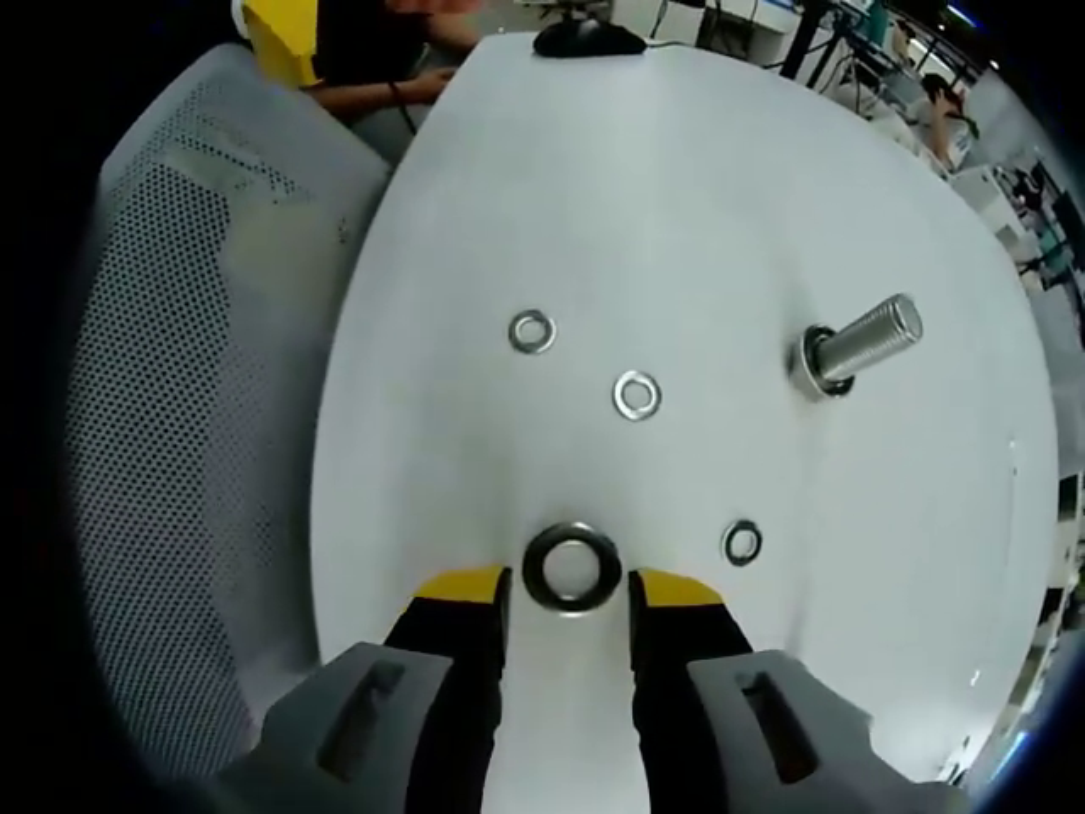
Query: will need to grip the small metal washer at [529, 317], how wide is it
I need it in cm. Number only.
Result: 1.9
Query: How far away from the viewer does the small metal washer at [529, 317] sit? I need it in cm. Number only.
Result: 14.5
